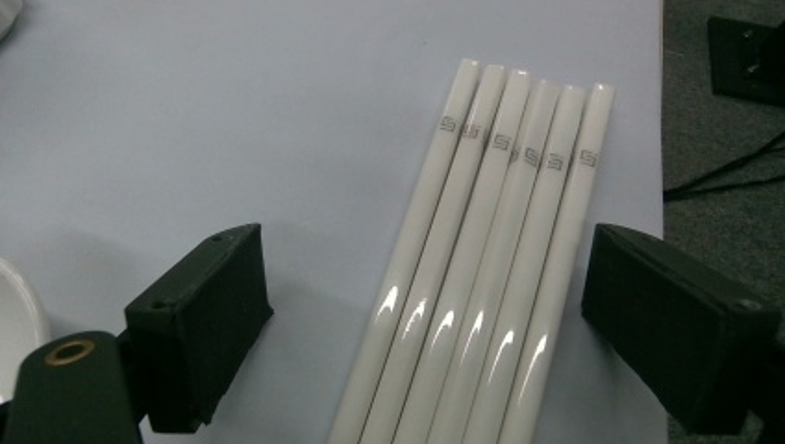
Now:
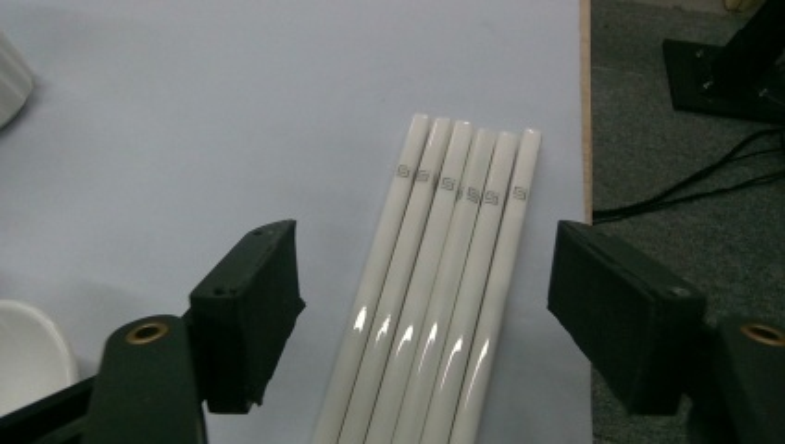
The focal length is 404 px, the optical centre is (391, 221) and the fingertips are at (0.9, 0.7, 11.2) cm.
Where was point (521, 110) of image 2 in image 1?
[588, 62]
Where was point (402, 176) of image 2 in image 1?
[447, 130]
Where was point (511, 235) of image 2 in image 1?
[577, 207]
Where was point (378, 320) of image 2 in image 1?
[413, 301]
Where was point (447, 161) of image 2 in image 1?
[500, 116]
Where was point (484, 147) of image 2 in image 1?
[545, 102]
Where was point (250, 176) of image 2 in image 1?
[262, 126]
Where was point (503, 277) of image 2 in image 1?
[566, 255]
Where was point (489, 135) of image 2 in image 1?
[552, 89]
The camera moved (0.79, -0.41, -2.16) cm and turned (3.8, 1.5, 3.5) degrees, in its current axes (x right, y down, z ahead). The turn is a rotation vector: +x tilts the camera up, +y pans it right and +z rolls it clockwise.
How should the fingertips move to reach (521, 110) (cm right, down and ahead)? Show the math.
Match in image 1: (588, 62)
Lens distortion: small
With the camera's turn undone = (588, 62) rotated by (-3.8, -1.5, -3.5) degrees = (562, 83)
Shift in x = 562 - 521 = 41 px
Pixels from centre = 562 - 391 = 171 px
Depth = (focal length * move right - pixels from centre * move ahead) / shift = (404 * 0.79 - 171 * (-2.16)) / 41 = (319.16 - (-369.36)) / 41 = 688.52 / 41 = 16.8 cm
Right of the camera = (x - centre x) * depth / focal length = (521 - 391) * 16.8 / 404 = 5.4 cm
Down from the camera = (y - centre y) * depth / focal length = (110 - 221) * 16.8 / 404 = -4.6 cm
From the fingertips = (right, down, depth) - fingertips = (5.4, -4.6, 16.8) - (0.9, 0.7, 11.2) = (4.5, -5.3, 5.6) cm
Would the fingertips close on that exact spot? no
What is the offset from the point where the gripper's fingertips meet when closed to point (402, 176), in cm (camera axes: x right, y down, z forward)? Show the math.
Match in image 1: (447, 130)
Lens distortion: small
With the camera's turn undone = (447, 130) rotated by (-3.8, -1.5, -3.5) degrees = (431, 155)
Shift in x = 431 - 402 = 29 px
Pixels from centre = 431 - 391 = 40 px
Depth = (focal length * move right - pixels from centre * move ahead) / shift = (404 * 0.79 - 40 * (-2.16)) / 29 = (319.16 - (-86.4)) / 29 = 405.56 / 29 = 14.0 cm
Right of the camera = (x - centre x) * depth / focal length = (402 - 391) * 14.0 / 404 = 0.4 cm
Down from the camera = (y - centre y) * depth / focal length = (176 - 221) * 14.0 / 404 = -1.6 cm
From the fingertips = (right, down, depth) - fingertips = (0.4, -1.6, 14.0) - (0.9, 0.7, 11.2) = (-0.5, -2.3, 2.8) cm
Would the fingertips close on that exact spot? no
